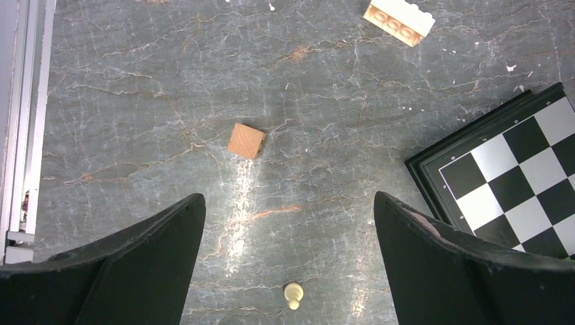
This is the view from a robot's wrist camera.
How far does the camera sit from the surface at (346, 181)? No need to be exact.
32 cm.
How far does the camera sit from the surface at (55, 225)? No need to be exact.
33 cm.
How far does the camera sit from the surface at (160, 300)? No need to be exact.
10 cm.
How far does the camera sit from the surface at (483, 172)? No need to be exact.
29 cm.
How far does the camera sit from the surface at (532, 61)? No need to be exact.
32 cm.
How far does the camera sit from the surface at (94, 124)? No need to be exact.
32 cm.
